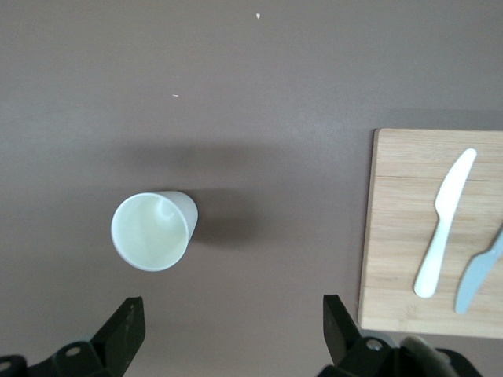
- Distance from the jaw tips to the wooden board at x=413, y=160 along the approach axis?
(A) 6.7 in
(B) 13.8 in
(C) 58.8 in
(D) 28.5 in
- (A) 6.7 in
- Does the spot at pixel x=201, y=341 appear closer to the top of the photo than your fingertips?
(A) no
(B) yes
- (A) no
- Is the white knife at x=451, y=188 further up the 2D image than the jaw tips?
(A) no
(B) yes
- (B) yes
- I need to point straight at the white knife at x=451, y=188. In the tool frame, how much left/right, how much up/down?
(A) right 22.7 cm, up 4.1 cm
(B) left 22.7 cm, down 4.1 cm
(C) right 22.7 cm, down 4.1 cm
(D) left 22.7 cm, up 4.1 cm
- (A) right 22.7 cm, up 4.1 cm
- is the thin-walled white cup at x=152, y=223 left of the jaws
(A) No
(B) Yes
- (B) Yes
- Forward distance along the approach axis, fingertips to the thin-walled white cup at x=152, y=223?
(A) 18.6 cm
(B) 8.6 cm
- (A) 18.6 cm
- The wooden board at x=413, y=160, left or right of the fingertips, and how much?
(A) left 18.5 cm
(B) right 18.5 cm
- (B) right 18.5 cm
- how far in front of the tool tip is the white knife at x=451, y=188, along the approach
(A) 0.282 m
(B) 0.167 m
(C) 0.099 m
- (B) 0.167 m
